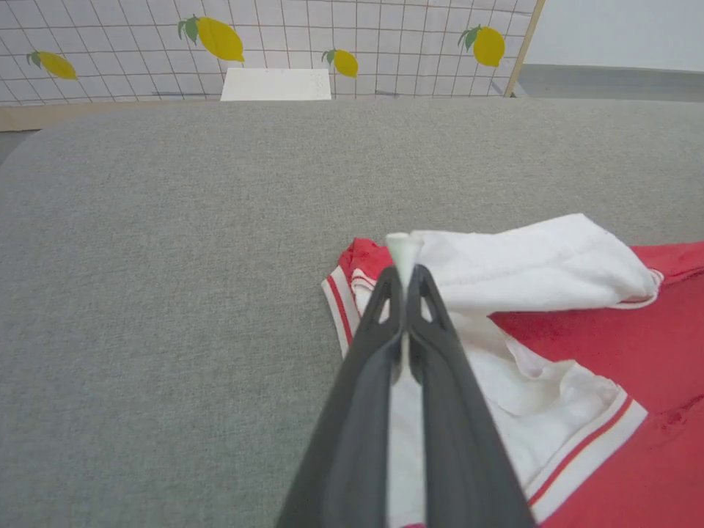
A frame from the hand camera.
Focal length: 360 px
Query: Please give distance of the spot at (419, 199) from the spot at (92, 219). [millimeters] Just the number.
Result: 231
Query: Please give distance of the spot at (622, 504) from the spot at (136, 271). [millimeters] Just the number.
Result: 291
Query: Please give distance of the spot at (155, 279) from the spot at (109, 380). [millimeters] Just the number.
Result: 61
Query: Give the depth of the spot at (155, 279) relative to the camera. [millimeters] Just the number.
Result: 233
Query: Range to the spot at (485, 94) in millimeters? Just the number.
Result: 818
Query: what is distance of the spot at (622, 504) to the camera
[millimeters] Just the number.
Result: 150
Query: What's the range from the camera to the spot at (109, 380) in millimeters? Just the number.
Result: 201
